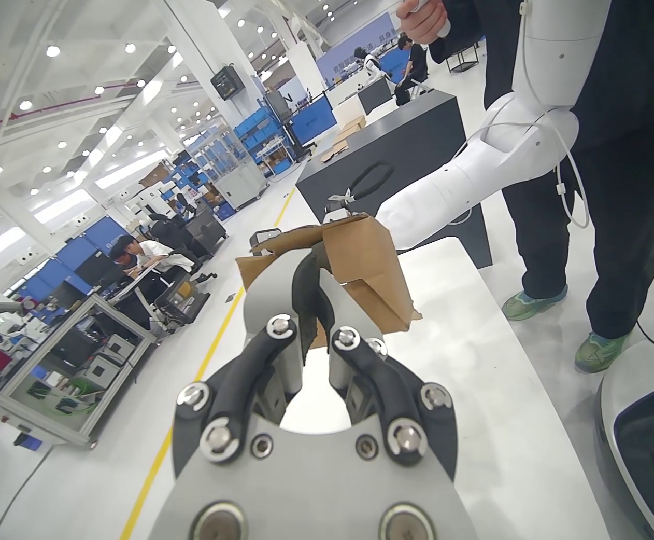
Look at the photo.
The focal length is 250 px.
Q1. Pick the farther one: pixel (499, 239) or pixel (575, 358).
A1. Pixel (499, 239)

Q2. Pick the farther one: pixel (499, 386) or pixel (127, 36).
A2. Pixel (127, 36)

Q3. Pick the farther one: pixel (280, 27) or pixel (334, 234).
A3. Pixel (280, 27)

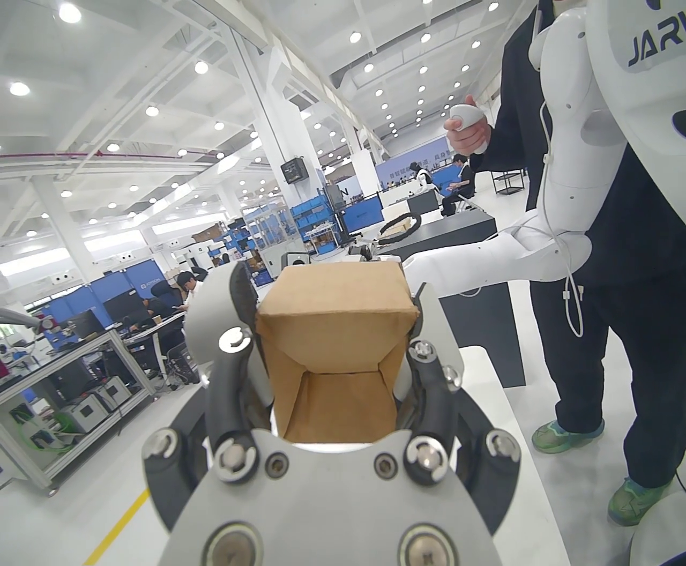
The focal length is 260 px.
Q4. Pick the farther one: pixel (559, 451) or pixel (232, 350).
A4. Pixel (559, 451)

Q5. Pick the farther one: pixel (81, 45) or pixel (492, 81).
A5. Pixel (492, 81)

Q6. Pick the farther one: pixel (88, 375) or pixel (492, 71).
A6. Pixel (492, 71)

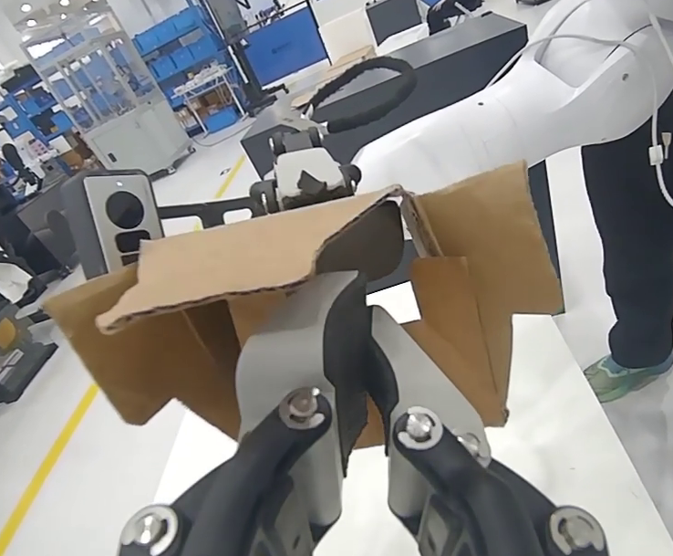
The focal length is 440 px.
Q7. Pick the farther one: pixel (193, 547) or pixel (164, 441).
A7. Pixel (164, 441)

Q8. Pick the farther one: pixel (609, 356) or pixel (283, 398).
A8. Pixel (609, 356)

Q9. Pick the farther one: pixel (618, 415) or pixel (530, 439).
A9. Pixel (618, 415)

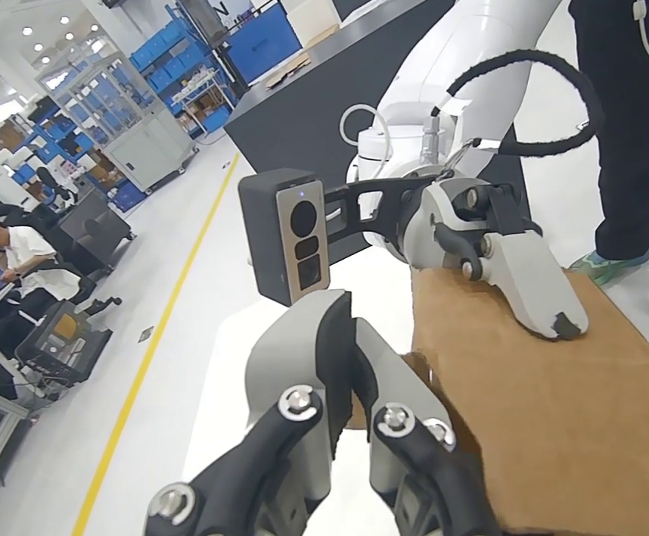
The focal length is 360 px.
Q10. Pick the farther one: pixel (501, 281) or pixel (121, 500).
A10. Pixel (121, 500)

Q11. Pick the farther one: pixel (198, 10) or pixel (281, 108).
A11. Pixel (198, 10)

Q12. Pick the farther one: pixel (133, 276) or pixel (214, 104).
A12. Pixel (214, 104)

